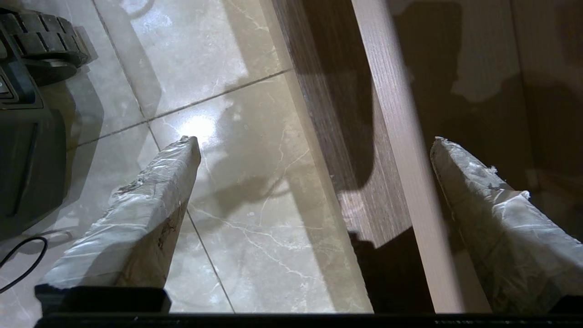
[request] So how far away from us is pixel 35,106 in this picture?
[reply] Roughly 0.290 m.
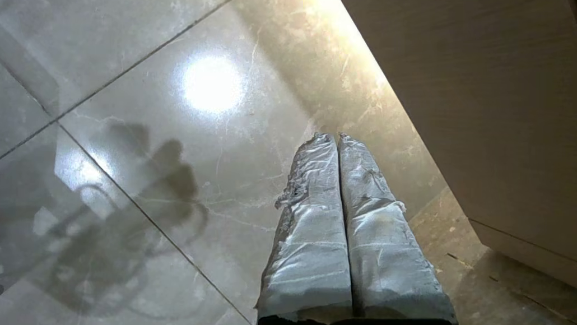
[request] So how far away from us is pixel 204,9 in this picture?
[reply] Roughly 0.615 m.
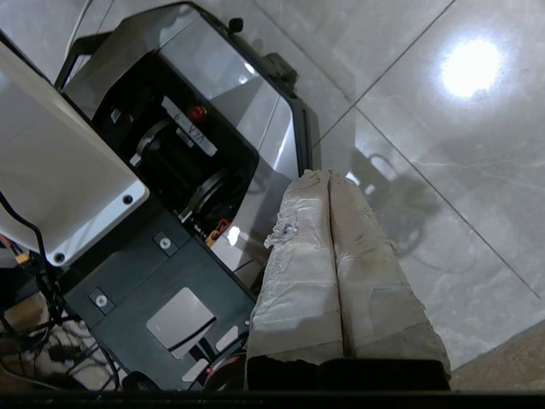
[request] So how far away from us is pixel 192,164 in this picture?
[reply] Roughly 0.693 m.
